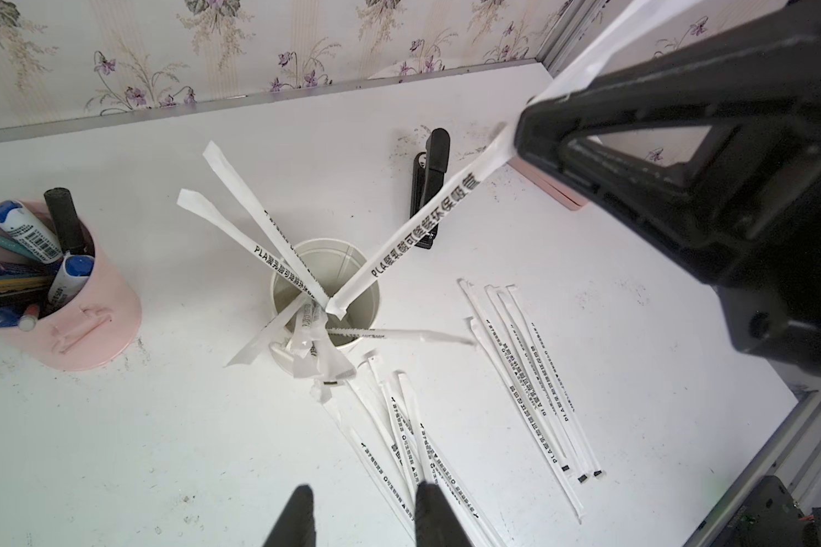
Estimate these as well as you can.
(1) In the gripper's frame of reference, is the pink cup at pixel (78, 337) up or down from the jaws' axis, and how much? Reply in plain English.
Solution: For the arm to point straight at the pink cup at pixel (78, 337), its up/down shift in the gripper frame is 6.6 centimetres down.
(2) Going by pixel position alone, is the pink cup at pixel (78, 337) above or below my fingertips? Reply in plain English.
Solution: In the frame, the pink cup at pixel (78, 337) is above the fingertips.
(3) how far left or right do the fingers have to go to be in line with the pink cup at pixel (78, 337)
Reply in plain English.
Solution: The arm's lateral step to align the jaws with the pink cup at pixel (78, 337) is 22.3 centimetres left.
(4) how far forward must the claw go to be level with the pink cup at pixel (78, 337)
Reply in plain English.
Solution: The axial distance from the jaws to the pink cup at pixel (78, 337) is 17.3 centimetres.
